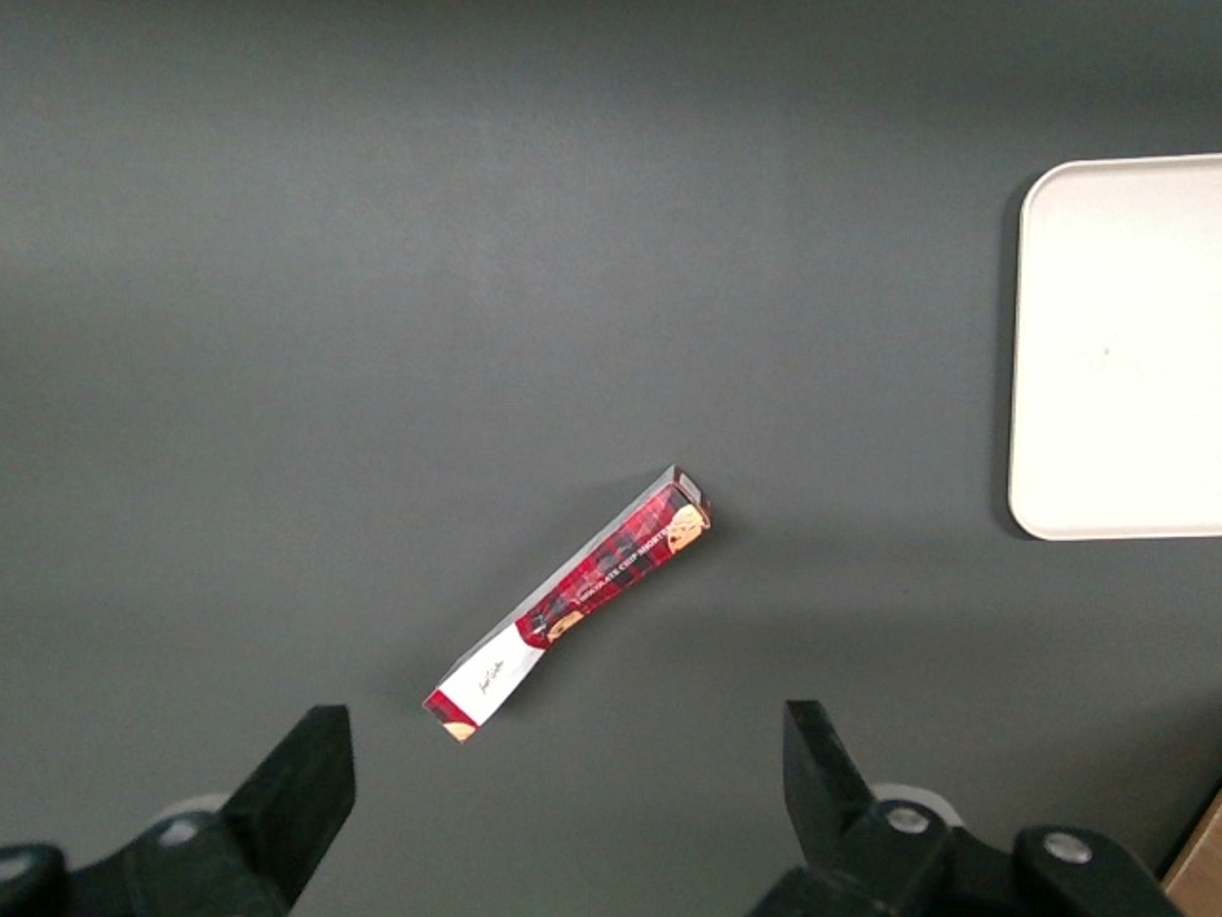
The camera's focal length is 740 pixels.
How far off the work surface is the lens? The camera is at 0.554 meters.
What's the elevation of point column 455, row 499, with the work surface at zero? Its height is 0.000 meters.
